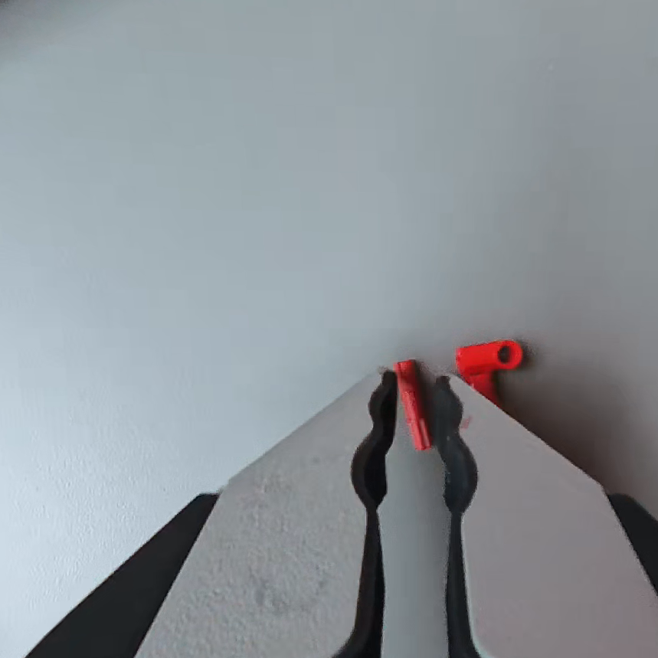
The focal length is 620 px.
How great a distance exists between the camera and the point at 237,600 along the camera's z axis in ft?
0.247

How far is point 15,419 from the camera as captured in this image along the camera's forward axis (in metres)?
0.151

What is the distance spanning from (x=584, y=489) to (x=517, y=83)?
116 millimetres

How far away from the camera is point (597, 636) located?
2.51 inches

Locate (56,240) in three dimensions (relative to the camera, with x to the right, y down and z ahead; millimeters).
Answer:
(-59, -17, 154)

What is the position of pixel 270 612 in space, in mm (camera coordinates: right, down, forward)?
(-7, 36, 73)

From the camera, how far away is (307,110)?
161 millimetres

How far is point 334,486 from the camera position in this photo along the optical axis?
0.095 meters

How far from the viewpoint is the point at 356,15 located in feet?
0.534

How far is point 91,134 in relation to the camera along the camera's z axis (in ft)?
0.511

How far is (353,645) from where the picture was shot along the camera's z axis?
0.067 metres

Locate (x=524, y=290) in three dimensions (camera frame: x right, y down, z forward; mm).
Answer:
(54, -9, 164)

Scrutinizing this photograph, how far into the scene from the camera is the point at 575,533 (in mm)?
80
